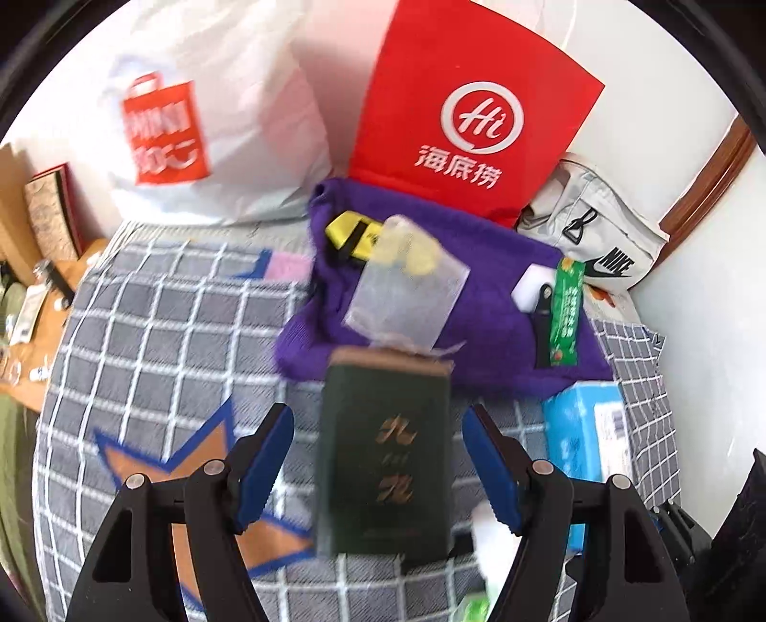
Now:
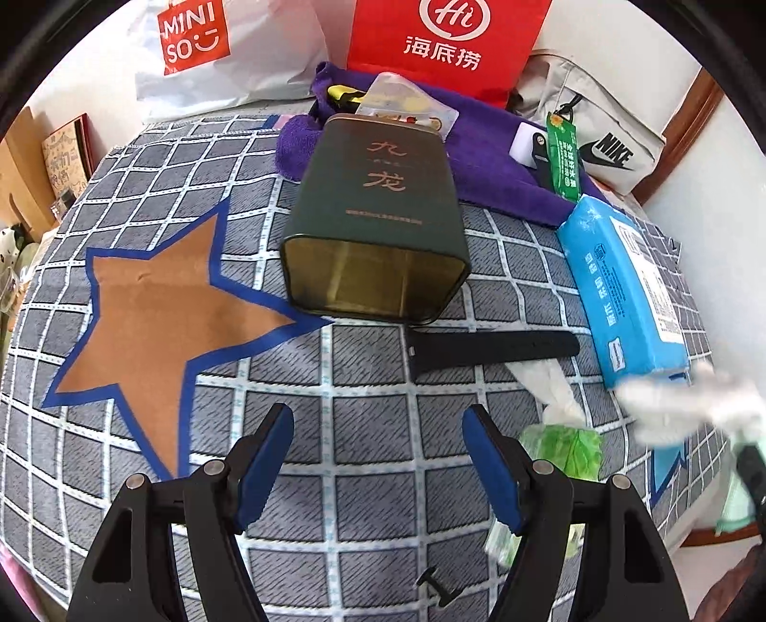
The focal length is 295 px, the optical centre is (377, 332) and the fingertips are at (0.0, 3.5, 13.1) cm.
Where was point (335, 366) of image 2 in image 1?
[348, 572]
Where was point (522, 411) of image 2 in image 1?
[478, 579]
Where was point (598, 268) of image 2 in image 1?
[569, 457]
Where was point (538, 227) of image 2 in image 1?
[526, 399]
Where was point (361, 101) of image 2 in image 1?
[366, 260]
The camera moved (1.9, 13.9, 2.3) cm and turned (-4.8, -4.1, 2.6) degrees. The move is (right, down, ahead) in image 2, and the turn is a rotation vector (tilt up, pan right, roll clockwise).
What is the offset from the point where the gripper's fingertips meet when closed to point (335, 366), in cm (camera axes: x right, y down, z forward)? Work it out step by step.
Same point in image 1: (348, 572)
Lens distortion: too large to triangulate
Depth by eye ~ 14.8 cm
Right of the camera = (x - centre x) * depth / focal length = (335 - 377) * 14.8 / 295 = -2.1 cm
Down from the camera = (y - centre y) * depth / focal length = (366 - 332) * 14.8 / 295 = 1.7 cm
Offset = (right, down, depth) - fingertips = (-2.1, 1.7, 14.8) - (0.0, 3.5, 13.1) = (-2.1, -1.8, 1.7) cm
Is that point where the fingertips would close? no
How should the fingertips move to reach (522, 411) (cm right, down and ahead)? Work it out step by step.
Same point in image 1: (478, 579)
Lens distortion: too large to triangulate
Depth by eye ~ 15.6 cm
Right of the camera ~ 8.6 cm
Down from the camera ~ 4.7 cm
Offset = (right, down, depth) - fingertips = (8.6, 4.7, 15.6) - (0.0, 3.5, 13.1) = (8.6, 1.2, 2.5) cm
Is that point where the fingertips would close? no
